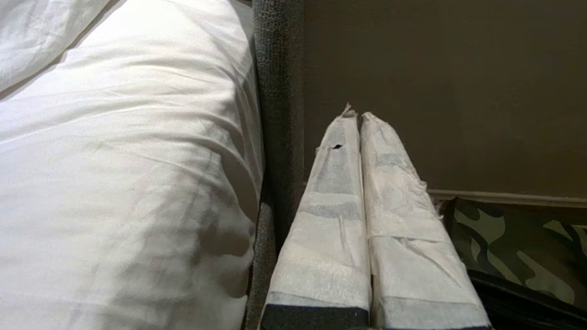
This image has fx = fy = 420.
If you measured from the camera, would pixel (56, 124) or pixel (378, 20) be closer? pixel (56, 124)
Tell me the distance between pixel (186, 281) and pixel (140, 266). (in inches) 1.7
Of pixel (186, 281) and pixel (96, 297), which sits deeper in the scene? pixel (186, 281)
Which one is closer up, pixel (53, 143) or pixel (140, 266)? pixel (140, 266)
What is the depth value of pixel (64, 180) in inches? 11.1
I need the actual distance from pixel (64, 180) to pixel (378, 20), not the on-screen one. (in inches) 23.8
